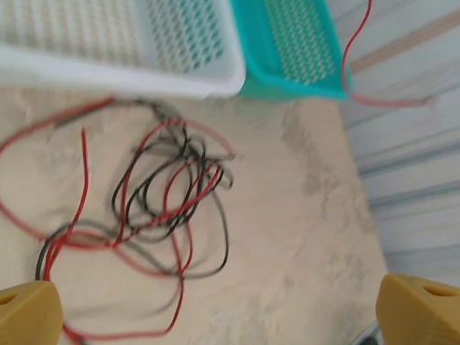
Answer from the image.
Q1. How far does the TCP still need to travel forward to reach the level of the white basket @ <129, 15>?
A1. 37.2 centimetres or so.

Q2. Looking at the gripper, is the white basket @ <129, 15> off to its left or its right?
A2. Confirmed: left.

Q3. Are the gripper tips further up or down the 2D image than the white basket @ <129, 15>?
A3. The gripper tips are further down in the 2D image.

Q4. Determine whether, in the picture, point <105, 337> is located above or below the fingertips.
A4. Point <105, 337> appears below the fingertips in the picture.

